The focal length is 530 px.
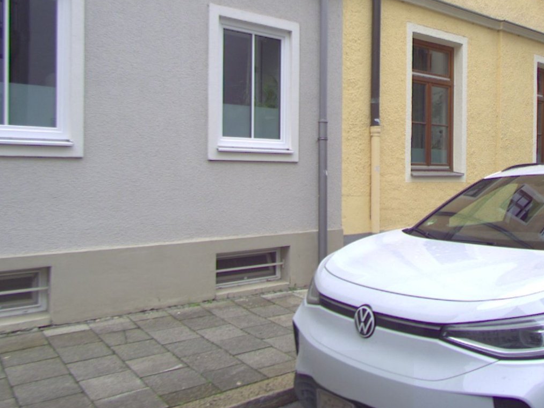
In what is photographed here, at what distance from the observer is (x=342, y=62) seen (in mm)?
6655

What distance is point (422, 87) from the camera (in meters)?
8.29

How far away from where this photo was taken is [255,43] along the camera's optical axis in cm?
590

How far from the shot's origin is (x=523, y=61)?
873 centimetres

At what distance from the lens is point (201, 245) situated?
5.73 metres

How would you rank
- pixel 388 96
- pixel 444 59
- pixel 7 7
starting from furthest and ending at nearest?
pixel 444 59 > pixel 388 96 > pixel 7 7

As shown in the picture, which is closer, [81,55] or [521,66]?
[81,55]

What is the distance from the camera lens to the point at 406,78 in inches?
286

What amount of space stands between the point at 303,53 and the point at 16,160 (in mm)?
3239

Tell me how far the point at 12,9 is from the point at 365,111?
13.4 feet

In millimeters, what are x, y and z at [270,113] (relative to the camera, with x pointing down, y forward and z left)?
(-1050, 6416, -4)

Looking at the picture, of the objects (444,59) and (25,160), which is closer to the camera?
(25,160)

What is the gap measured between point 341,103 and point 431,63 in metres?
2.12

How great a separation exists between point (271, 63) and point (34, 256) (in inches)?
134

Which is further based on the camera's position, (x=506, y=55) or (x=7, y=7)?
(x=506, y=55)

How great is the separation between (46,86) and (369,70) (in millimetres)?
3881

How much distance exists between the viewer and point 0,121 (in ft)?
15.9

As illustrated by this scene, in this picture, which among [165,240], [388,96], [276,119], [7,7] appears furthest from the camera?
[388,96]

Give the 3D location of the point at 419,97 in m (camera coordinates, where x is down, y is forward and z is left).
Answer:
(-1.65, 8.34, -2.40)

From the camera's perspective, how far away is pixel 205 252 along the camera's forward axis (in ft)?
18.9

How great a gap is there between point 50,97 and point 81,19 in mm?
722

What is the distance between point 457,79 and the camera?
26.6 ft

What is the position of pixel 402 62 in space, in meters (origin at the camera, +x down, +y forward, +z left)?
(-1.91, 7.25, -1.85)
